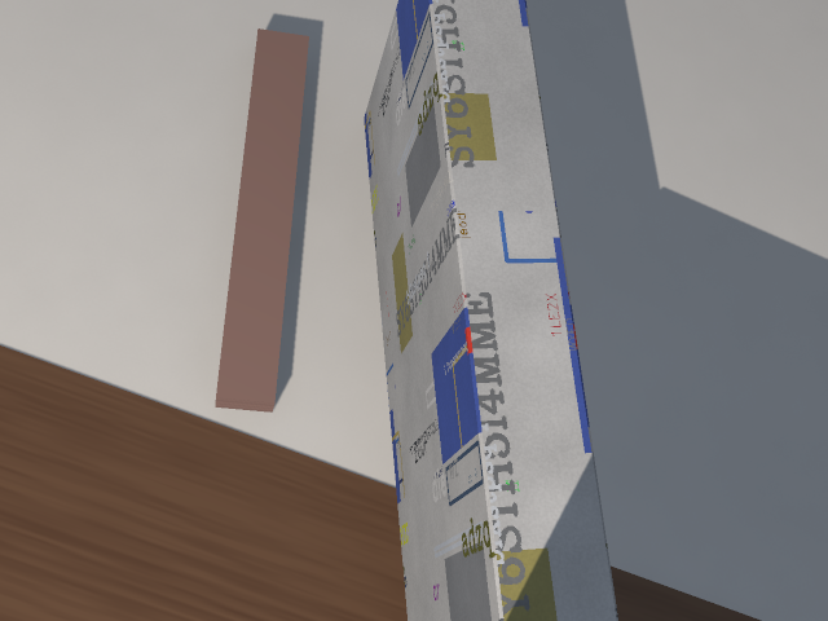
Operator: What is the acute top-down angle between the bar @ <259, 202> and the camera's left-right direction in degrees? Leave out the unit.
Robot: 87
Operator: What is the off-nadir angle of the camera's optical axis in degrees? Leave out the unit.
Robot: 22
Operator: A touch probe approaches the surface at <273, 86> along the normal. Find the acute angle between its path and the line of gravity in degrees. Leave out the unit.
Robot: 0
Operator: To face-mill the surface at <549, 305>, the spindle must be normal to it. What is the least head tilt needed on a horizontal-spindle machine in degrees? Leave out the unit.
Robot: 90
